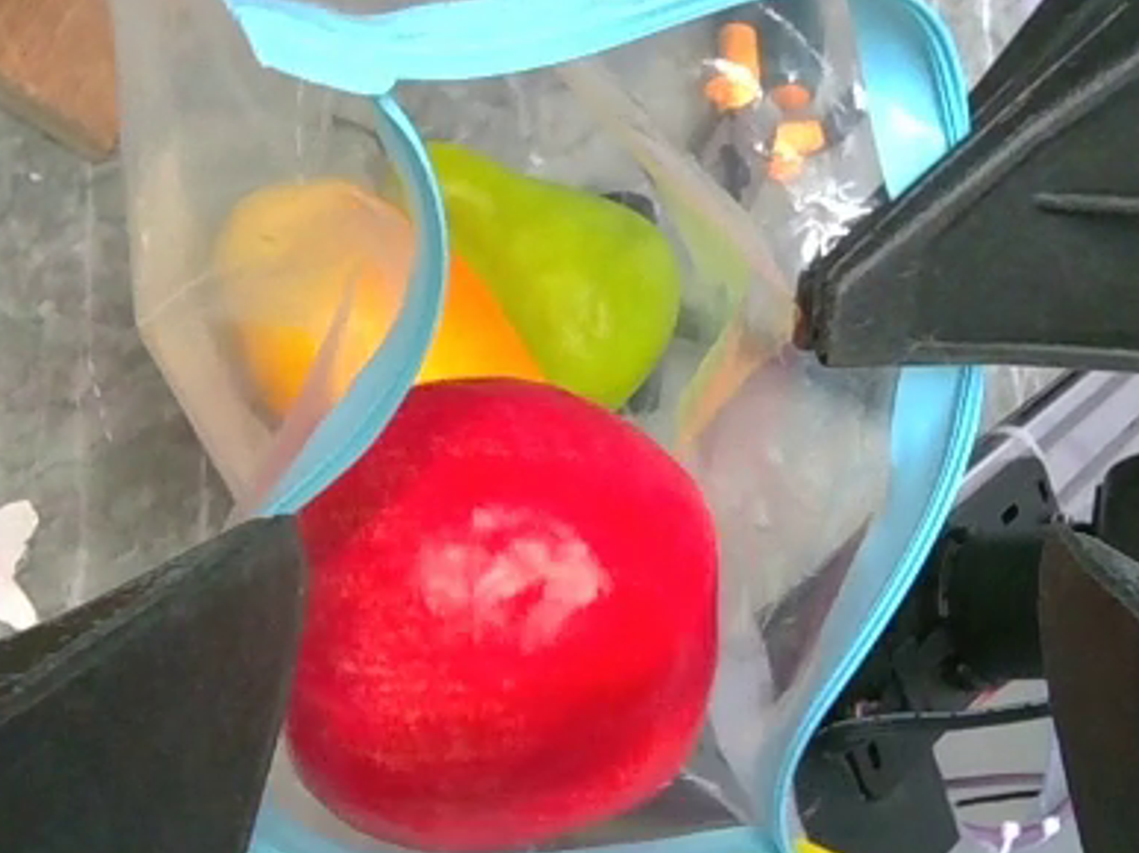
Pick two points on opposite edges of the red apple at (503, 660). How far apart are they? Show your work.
Physical span ≈ 6.2 cm
Edge pixels: (490, 851), (524, 382)
Apparent span = √((524 − 490)² + (851 − 382)²) = 470 px
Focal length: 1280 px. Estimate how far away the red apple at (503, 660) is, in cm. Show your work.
Distance = focal length × physical span ÷ apparent span = 1280 × 6.2 ÷ 470 = 16.9 cm
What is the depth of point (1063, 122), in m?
0.170
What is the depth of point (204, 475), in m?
0.320
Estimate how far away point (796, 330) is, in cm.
17.6
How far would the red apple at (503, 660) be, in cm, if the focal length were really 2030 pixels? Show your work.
Distance = focal length × physical span ÷ apparent span = 2030 × 6.2 ÷ 470 = 26.8 cm
